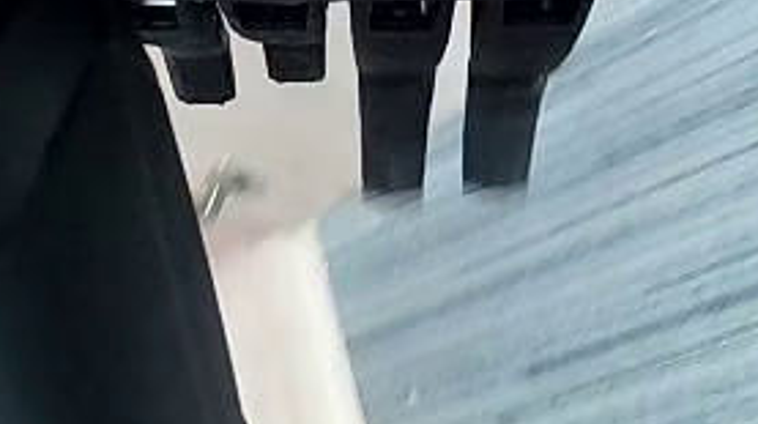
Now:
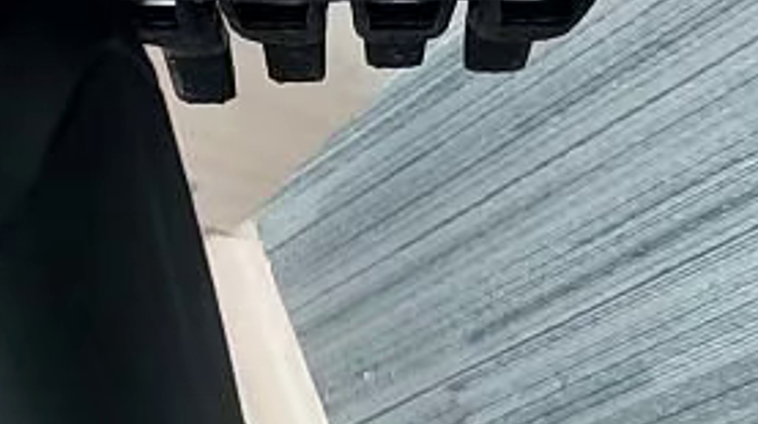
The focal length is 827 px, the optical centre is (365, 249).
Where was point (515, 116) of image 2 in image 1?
[601, 147]
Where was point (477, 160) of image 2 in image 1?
[552, 189]
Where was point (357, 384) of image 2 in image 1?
[401, 406]
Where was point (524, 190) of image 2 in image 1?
[598, 226]
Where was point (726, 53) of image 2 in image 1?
out of view
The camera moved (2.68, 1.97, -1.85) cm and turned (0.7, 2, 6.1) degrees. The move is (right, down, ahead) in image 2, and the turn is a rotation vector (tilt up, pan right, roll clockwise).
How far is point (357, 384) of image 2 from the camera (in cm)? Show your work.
In image 1: (401, 406)
Lens distortion: small
With the camera's turn undone = (401, 406) rotated by (-0.7, -2, -6.1) degrees = (389, 413)
Shift in x = 389 − 357 = 32 px
Pixels from centre = 389 − 365 = 24 px
Depth = (focal length × move right − pixels from centre × move ahead) ÷ shift = (827 × 2.68 − 24 × (-1.85)) ÷ 32 = (2216.36 − (-44.4)) ÷ 32 = 2260.76 ÷ 32 = 70.6 cm
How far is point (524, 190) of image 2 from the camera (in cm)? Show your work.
In image 1: (598, 226)
Lens distortion: small
With the camera's turn undone = (598, 226) rotated by (-0.7, -2, -6.1) degrees = (564, 213)
Shift in x = 564 − 524 = 40 px
Pixels from centre = 564 − 365 = 199 px
Depth = (focal length × move right − pixels from centre × move ahead) ÷ shift = (827 × 2.68 − 199 × (-1.85)) ÷ 40 = (2216.36 − (-368.15)) ÷ 40 = 2584.51 ÷ 40 = 64.6 cm
